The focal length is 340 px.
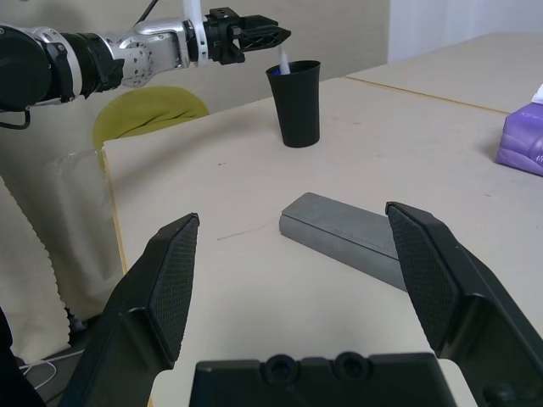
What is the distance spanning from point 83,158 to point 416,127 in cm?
93.8

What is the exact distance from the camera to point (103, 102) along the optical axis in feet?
3.21

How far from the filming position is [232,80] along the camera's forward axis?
1134mm

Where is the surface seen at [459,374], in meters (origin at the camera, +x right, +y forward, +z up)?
(0.121, 0.207, -0.108)

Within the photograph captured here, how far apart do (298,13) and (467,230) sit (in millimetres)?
1097

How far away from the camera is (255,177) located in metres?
0.48

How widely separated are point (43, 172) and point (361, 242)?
3.375ft

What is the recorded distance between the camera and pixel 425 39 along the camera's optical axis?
1355mm

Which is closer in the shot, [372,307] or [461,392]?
[461,392]

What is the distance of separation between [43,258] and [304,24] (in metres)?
1.18

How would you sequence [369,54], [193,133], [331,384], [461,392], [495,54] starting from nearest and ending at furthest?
[331,384]
[461,392]
[193,133]
[495,54]
[369,54]

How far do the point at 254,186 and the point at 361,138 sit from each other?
0.655 ft

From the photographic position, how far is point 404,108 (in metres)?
0.61

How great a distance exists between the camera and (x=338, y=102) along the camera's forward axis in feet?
2.28

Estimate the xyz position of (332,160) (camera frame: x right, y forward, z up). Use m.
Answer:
(0.095, 0.484, 0.062)

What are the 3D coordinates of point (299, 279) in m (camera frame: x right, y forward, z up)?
(0.029, 0.304, -0.070)

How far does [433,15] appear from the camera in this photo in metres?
1.30

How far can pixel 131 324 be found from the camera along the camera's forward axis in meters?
0.08

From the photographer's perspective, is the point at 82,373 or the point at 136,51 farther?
the point at 136,51

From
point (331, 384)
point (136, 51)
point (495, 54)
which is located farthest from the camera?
point (495, 54)

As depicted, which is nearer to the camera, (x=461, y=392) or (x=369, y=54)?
(x=461, y=392)

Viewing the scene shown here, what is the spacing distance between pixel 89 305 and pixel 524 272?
1330 mm

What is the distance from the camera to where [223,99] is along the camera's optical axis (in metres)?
1.14
